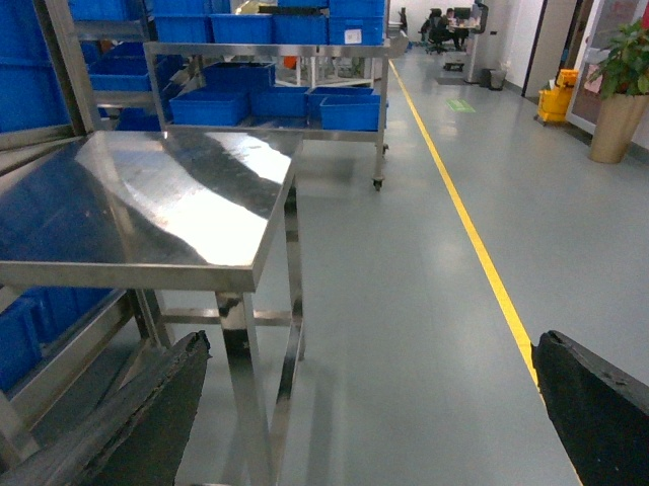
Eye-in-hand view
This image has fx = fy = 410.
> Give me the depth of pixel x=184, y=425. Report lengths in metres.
0.087 m
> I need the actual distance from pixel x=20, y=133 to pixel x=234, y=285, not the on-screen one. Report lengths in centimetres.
72.9 cm
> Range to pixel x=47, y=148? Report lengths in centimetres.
90.3 cm
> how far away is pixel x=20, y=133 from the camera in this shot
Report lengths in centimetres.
88.5 cm
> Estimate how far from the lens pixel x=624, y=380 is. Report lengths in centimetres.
8.0 cm
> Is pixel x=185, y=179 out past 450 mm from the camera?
yep
